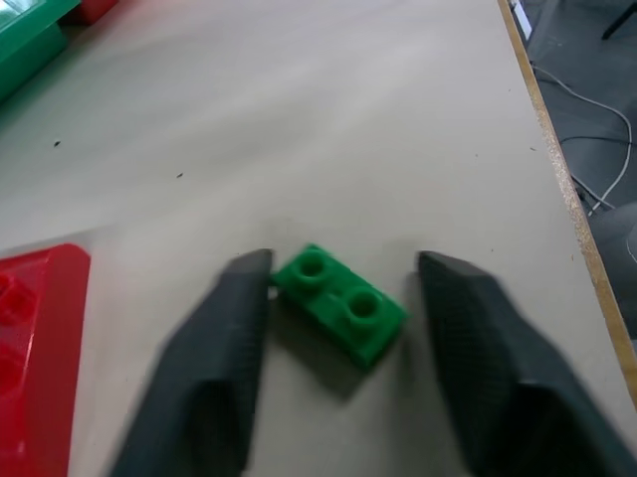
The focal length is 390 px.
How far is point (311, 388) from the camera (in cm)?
9.4
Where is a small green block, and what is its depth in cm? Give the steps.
Location: (340, 304)
Opposite edges: (318, 324), (361, 277)
Apparent size = sqrt((361 - 318)^2 + (324 - 277)^2) = 64 px
Actual size ≈ 1.6 cm
Depth = focal length * actual size / apparent size = 390 * 1.6 / 64 = 9.8 cm
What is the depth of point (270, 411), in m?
0.091
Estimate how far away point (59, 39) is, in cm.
22.1
